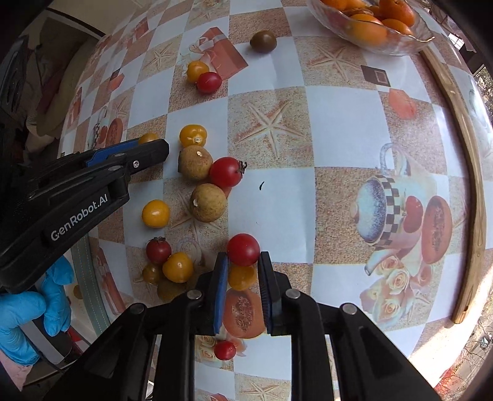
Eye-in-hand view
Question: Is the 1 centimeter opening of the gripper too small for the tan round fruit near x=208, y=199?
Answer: yep

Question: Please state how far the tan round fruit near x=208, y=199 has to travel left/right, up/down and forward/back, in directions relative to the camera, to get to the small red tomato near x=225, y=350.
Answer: right by 0.7 centimeters, down by 12.8 centimeters, forward by 1.3 centimeters

